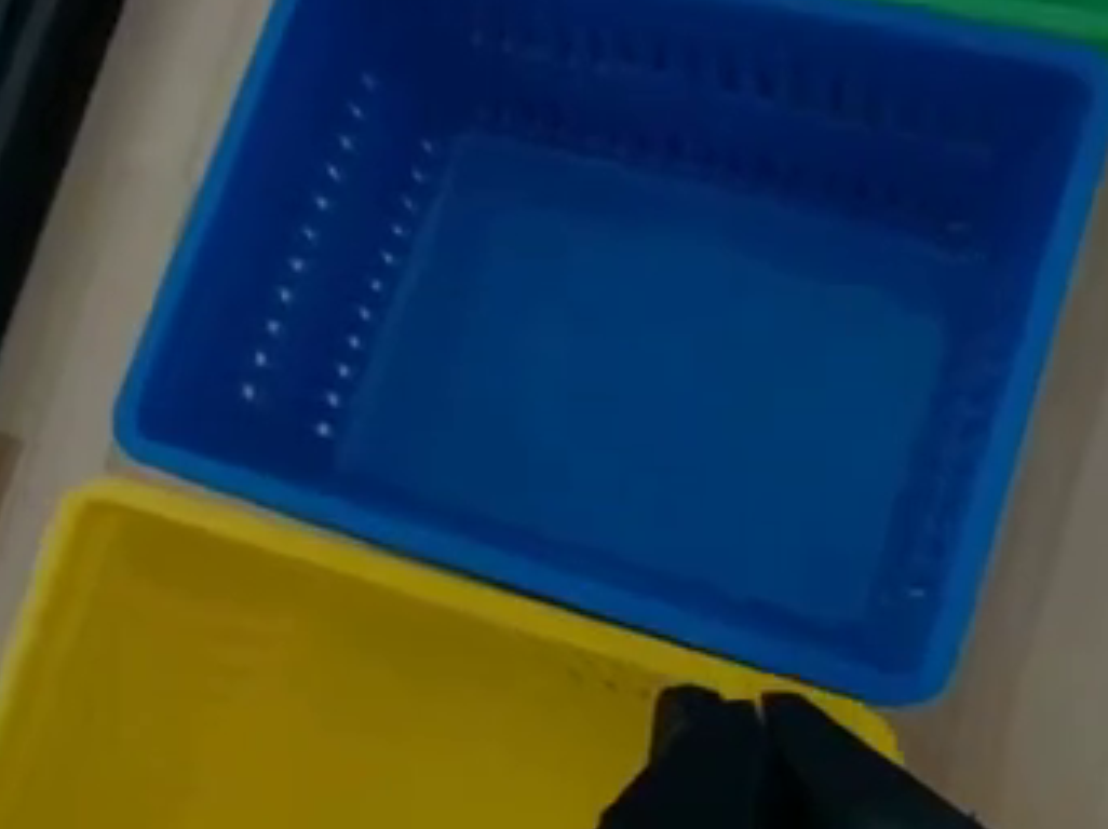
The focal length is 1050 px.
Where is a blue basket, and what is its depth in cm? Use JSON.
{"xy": [600, 331], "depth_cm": 24.6}
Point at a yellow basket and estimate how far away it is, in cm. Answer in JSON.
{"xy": [315, 736], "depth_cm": 23.8}
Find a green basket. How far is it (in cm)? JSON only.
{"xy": [1099, 24], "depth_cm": 17.4}
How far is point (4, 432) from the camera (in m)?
0.276
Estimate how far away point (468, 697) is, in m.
0.236
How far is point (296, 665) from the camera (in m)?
0.239
